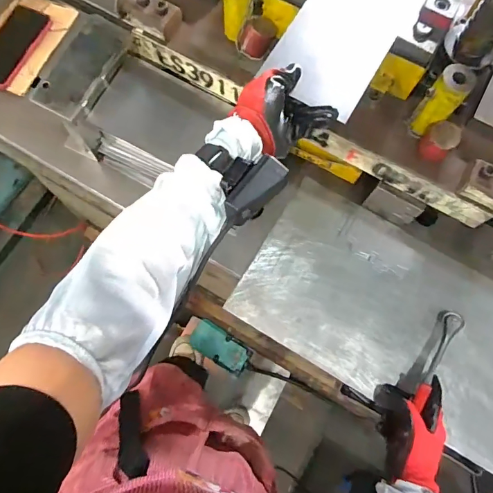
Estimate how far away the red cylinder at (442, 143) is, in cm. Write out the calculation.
Edges: (422, 157), (455, 124)
Physical span ≈ 6.2 cm
Apparent span = √((455 - 422)² + (157 - 124)²) = 47 px
Focal length ≈ 410 px
Depth = focal length · physical span / apparent span = 410 · 6.2 / 47 = 54.1 cm
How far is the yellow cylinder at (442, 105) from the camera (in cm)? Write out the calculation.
Edges: (467, 66), (414, 136)
Physical span ≈ 11.2 cm
Apparent span = √((467 - 414)² + (136 - 66)²) = 88 px
Depth = focal length · physical span / apparent span = 410 · 11.2 / 88 = 52.2 cm
